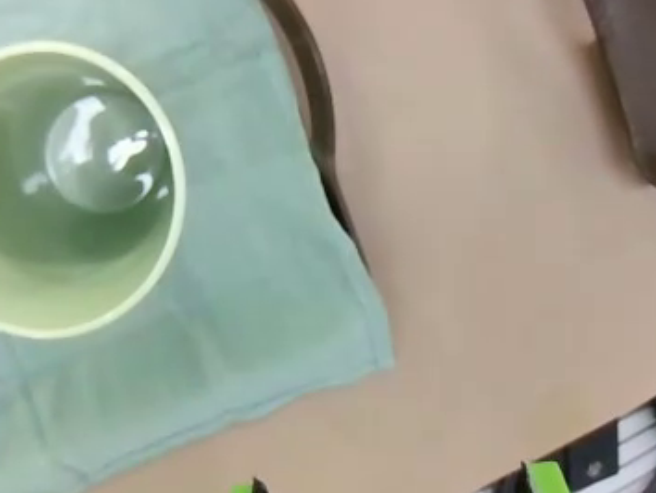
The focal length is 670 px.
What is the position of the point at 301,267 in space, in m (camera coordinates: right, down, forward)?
(-0.014, 0.011, 0.359)

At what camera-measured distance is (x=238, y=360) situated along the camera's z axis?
14.42 inches

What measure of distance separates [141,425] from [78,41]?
0.210 metres

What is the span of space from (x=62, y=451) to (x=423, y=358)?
230mm

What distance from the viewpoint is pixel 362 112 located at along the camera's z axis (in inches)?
14.88

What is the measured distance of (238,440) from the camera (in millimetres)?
396

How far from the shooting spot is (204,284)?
1.158 ft

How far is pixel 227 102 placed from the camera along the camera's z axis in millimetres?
342

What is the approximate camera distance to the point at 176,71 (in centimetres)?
33.0

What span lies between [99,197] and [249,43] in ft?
0.356

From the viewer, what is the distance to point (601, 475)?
0.585 meters

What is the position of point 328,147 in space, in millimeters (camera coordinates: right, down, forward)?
(0, -56, 373)

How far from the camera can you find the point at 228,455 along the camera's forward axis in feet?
1.299

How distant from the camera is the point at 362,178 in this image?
387mm

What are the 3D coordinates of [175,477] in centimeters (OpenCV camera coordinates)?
(-9.5, 14.1, 38.9)

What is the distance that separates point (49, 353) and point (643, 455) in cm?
58.4

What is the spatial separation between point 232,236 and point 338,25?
0.131 m

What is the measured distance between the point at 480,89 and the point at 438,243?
0.099 meters
